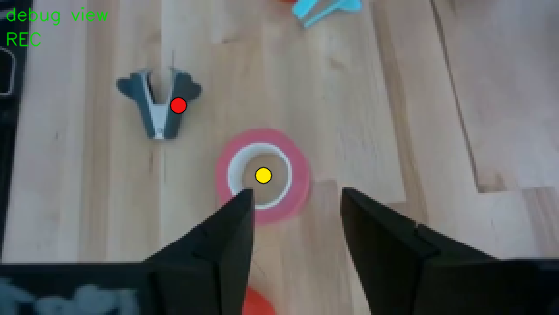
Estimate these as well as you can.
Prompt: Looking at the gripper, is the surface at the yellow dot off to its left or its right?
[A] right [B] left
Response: B

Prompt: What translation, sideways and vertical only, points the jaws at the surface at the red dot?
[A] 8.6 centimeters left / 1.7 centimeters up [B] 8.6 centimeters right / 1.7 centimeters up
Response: A

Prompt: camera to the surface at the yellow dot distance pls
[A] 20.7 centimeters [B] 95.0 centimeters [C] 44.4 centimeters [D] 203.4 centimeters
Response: A

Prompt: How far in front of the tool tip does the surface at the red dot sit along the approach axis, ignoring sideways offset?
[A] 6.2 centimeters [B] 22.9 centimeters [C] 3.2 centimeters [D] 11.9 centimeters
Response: D

